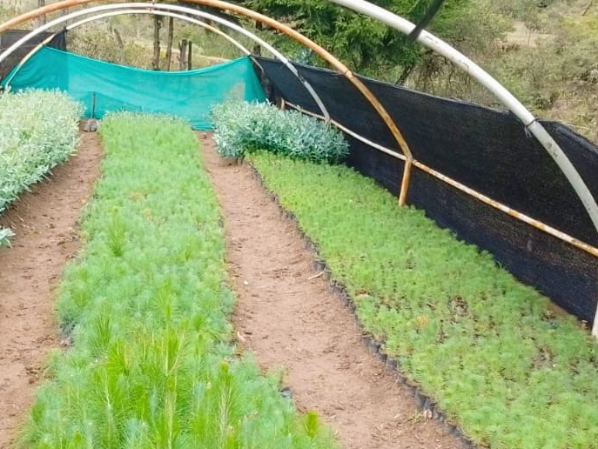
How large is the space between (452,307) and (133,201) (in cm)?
371

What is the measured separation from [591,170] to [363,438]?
86.6 inches

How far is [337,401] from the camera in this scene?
444 cm

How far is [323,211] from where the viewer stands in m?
7.99

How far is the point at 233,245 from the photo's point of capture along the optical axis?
7309 millimetres

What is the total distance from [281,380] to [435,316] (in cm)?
150

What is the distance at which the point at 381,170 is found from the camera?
9.64 meters

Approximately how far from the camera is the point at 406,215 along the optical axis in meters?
7.97

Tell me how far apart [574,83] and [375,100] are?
40.8 ft

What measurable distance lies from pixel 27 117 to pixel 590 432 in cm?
771

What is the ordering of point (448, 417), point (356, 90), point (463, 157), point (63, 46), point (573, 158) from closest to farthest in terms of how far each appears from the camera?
point (448, 417) → point (573, 158) → point (463, 157) → point (356, 90) → point (63, 46)

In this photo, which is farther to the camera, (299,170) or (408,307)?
(299,170)

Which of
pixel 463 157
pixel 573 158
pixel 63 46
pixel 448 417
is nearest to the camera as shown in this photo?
pixel 448 417

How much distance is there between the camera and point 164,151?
10.7 meters

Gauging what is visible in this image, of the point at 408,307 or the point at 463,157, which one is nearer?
the point at 408,307

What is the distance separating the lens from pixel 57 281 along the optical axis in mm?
5660

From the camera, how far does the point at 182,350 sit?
3.55 meters

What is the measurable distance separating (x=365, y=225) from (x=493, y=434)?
378 centimetres

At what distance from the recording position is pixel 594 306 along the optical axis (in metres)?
5.31

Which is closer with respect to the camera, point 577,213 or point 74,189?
point 577,213

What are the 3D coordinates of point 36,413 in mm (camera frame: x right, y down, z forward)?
(-1269, 919, 3285)

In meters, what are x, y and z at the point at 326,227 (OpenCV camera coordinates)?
(0.27, 0.04, 7.41)

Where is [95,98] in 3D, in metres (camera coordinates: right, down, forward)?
(-4.65, -2.88, 15.96)
